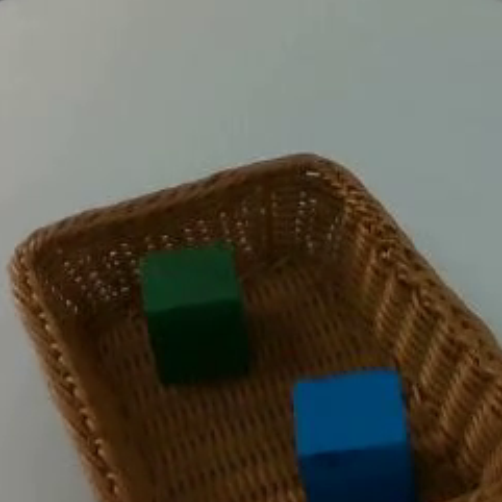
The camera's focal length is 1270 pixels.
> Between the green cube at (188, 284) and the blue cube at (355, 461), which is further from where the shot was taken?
the green cube
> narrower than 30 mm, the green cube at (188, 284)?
no
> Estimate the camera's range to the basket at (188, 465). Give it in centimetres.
about 62.5 cm
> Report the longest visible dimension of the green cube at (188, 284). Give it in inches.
about 2.7 in
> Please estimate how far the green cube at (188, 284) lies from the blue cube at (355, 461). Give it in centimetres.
about 14.8 cm
